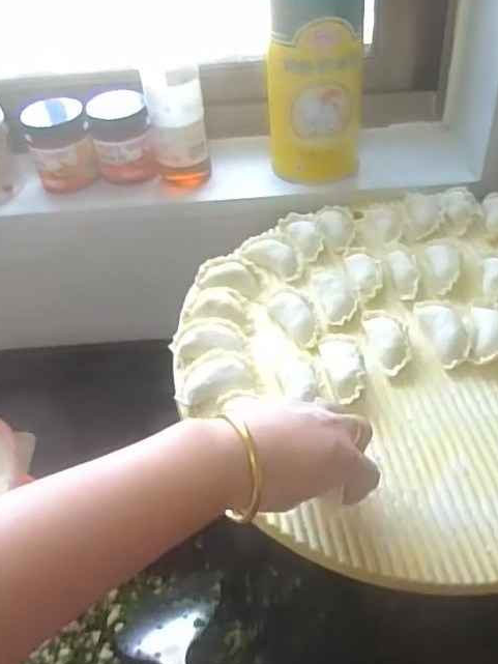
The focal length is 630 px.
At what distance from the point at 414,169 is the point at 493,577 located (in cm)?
54.5

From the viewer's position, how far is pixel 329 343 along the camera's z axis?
51.3cm

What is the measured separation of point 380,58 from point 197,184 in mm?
260

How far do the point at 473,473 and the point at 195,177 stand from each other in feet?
1.44

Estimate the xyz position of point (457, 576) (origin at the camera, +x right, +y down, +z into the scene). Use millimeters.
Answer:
(129, 150, 394)

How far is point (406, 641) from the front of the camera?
58.5cm

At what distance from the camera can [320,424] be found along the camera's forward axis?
0.37m

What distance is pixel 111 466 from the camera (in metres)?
0.30

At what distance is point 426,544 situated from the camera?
410 millimetres

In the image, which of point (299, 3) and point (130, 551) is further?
point (299, 3)

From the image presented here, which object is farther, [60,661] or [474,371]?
[60,661]

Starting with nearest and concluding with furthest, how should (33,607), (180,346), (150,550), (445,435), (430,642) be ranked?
1. (33,607)
2. (150,550)
3. (445,435)
4. (180,346)
5. (430,642)

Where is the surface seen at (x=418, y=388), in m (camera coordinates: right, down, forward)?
(0.133, 0.044, 0.490)

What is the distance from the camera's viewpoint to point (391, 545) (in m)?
0.41

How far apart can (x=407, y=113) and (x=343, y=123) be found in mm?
162

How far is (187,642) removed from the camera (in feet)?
1.66

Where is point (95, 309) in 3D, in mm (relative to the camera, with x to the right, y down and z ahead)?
(-265, -40, 1100)

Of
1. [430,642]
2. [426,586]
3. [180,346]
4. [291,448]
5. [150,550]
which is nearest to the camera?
[150,550]

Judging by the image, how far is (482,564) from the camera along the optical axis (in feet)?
1.31

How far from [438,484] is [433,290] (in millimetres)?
189

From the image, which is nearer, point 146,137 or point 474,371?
point 474,371

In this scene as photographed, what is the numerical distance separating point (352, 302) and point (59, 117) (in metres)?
0.38

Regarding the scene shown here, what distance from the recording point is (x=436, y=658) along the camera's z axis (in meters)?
0.58
